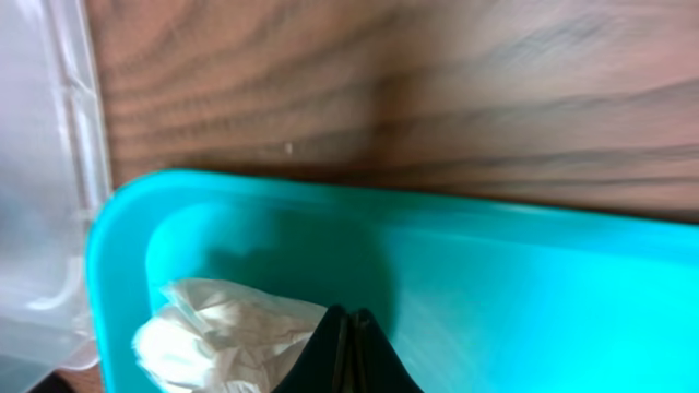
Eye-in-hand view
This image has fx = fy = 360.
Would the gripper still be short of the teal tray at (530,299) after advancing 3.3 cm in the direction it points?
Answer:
no
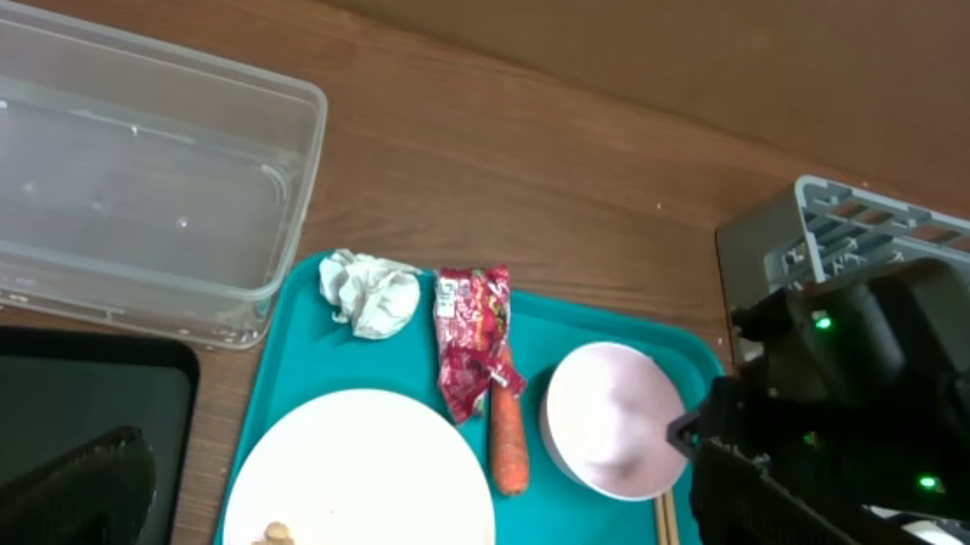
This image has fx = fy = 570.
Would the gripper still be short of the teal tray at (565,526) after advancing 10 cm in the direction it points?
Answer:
yes
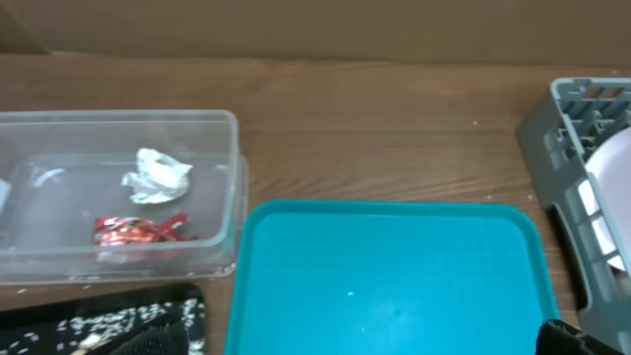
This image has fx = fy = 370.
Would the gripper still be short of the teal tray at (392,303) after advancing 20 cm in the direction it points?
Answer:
yes
